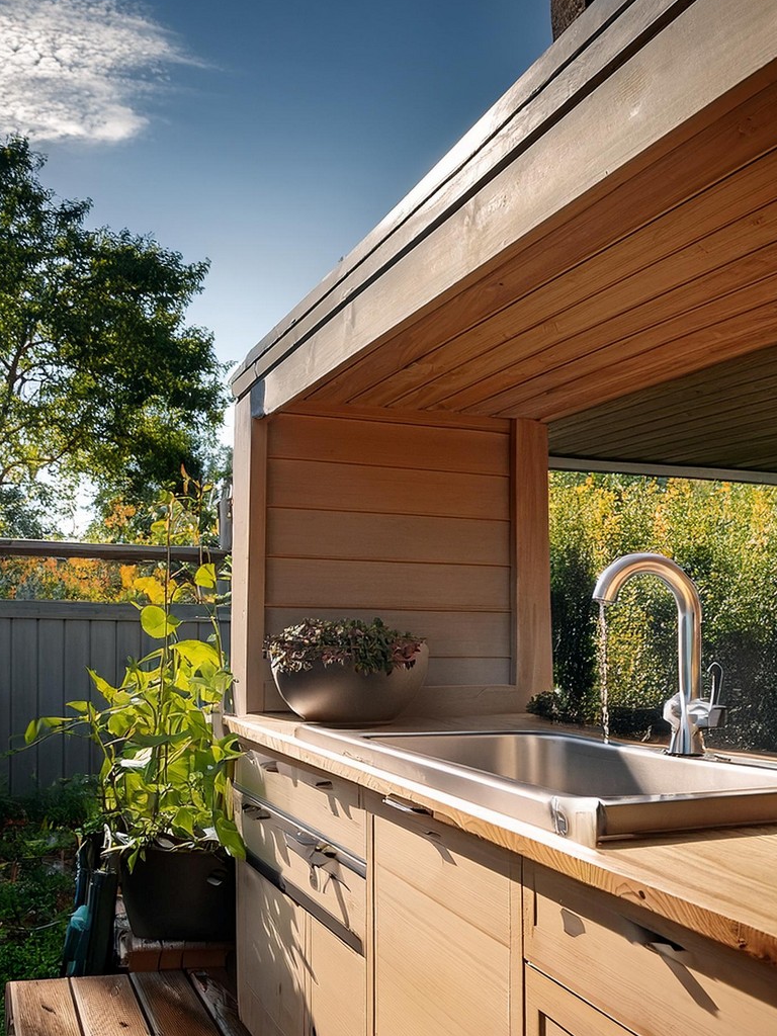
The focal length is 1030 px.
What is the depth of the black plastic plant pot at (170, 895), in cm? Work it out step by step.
Edge pixels: (121, 893), (235, 893)
Physical span: about 30.3 cm
Span in pixels = 235 - 121 = 114 px
Depth = focal length * physical span / span in pixels = 1030 * 30.3 / 114 = 273.8 cm
